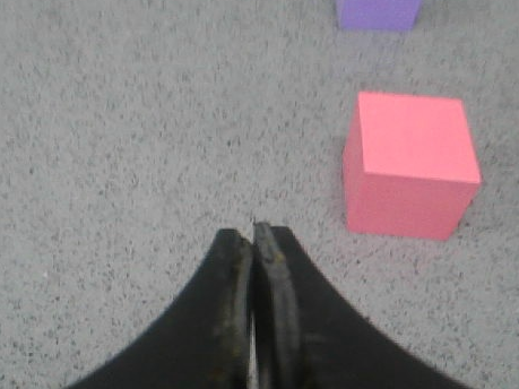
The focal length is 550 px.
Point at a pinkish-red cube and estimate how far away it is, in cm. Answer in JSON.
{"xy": [412, 175], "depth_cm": 28.5}
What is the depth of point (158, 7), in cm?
46.8
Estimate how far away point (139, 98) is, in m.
0.397
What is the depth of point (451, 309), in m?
0.302
